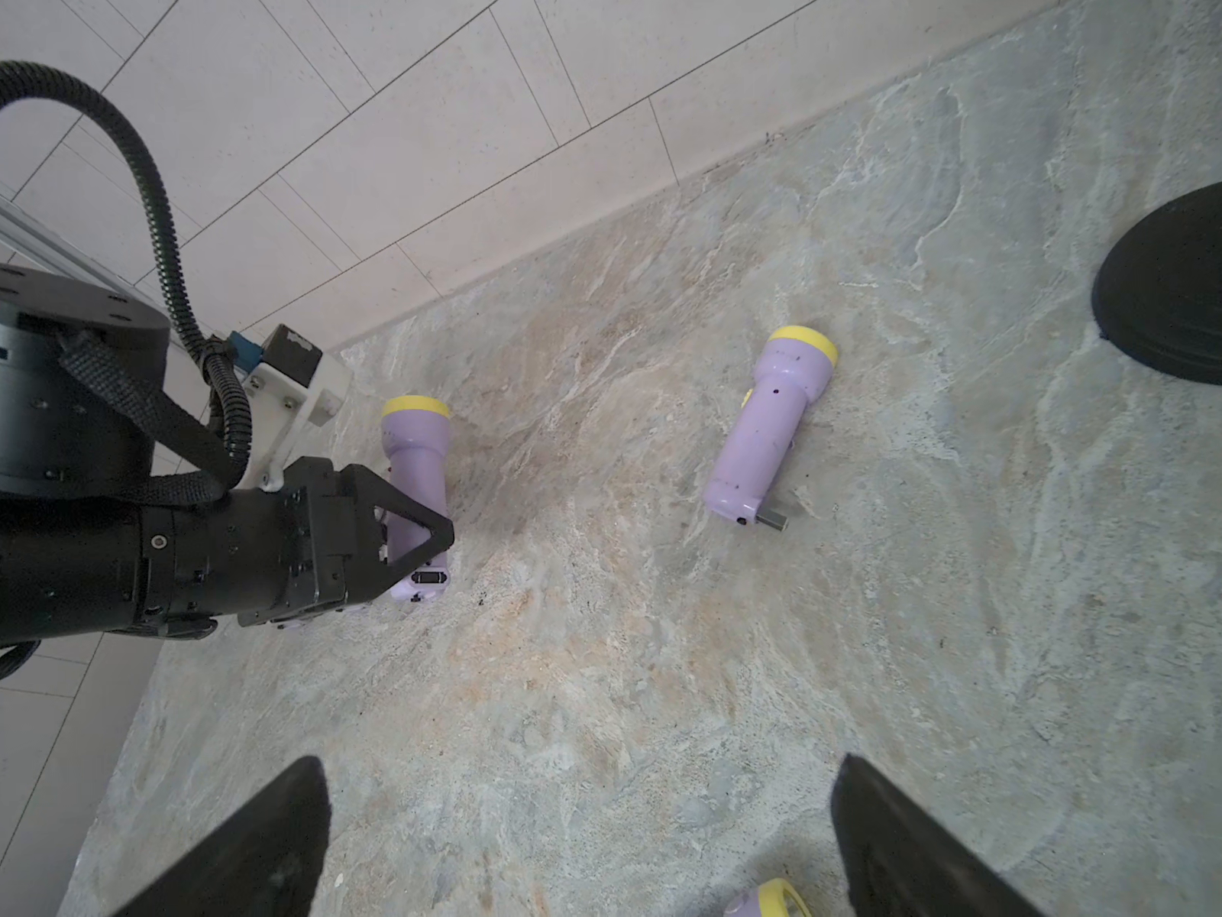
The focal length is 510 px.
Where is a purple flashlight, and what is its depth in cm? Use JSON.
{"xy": [801, 358], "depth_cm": 33.0}
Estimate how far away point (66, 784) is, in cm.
61.9
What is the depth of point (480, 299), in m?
0.637
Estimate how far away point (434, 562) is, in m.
0.349
